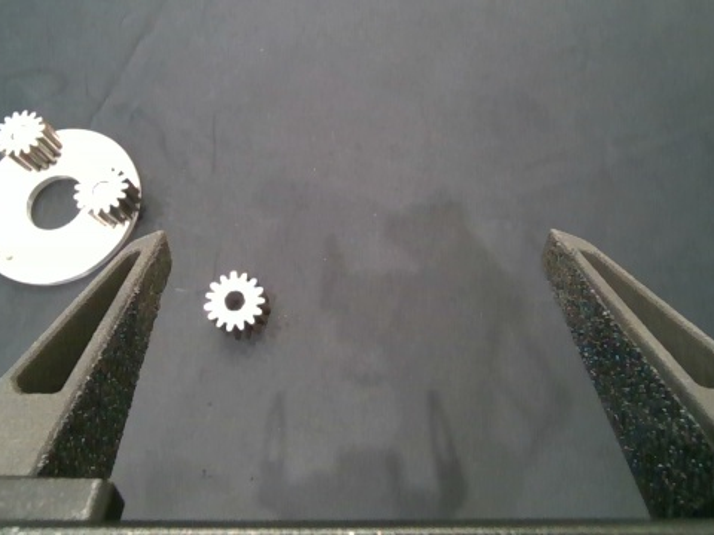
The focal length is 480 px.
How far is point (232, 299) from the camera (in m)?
0.344
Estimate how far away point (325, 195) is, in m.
0.384
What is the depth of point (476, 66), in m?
0.412
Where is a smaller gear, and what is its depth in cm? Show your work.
Location: (237, 306)
Edge pixels: (222, 275), (251, 334)
Size in pixels = sqrt((251 - 222)^2 + (334 - 275)^2) = 66 px
Physical size ≈ 4.6 cm
Distance from the camera = focal length * physical size / size in pixels = 480 * 4.6 / 66 = 33.5 cm
